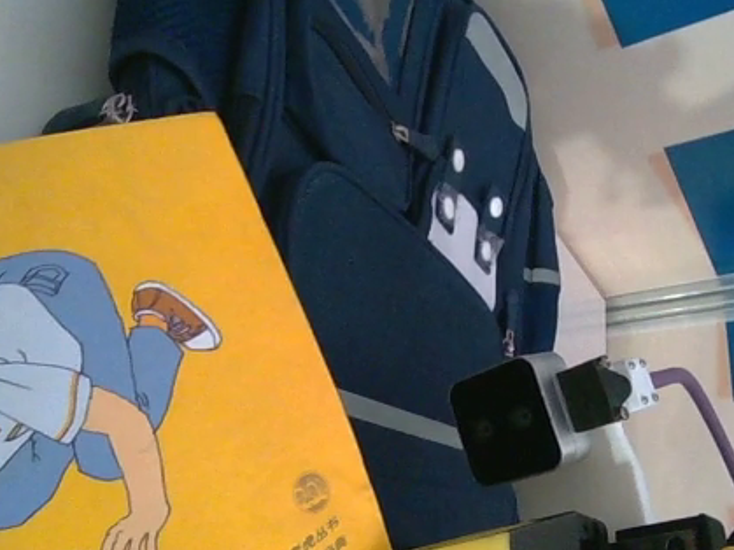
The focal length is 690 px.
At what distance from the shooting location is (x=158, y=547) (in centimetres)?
14.6

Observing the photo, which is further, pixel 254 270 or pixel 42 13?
pixel 42 13

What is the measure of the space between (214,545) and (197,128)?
0.350 feet

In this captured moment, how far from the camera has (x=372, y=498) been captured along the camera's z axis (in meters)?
0.18

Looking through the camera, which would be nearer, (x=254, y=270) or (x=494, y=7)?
(x=254, y=270)

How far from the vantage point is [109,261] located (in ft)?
0.54

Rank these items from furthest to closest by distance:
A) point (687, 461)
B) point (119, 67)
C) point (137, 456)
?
point (687, 461) > point (119, 67) > point (137, 456)

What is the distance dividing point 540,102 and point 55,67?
41.3cm

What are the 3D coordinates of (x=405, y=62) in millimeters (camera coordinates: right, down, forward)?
(21, -110, 367)

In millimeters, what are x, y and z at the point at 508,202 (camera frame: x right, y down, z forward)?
(98, -49, 474)

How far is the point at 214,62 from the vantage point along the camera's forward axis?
0.837 feet

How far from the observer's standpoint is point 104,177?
0.17 meters

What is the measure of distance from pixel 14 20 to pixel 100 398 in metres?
0.16

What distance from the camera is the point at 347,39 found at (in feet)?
1.05

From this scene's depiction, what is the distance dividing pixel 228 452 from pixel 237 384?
17 mm

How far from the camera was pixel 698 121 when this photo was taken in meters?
0.57

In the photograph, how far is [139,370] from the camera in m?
0.16

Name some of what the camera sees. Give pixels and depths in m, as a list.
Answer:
- yellow book [100,349]: 0.156 m
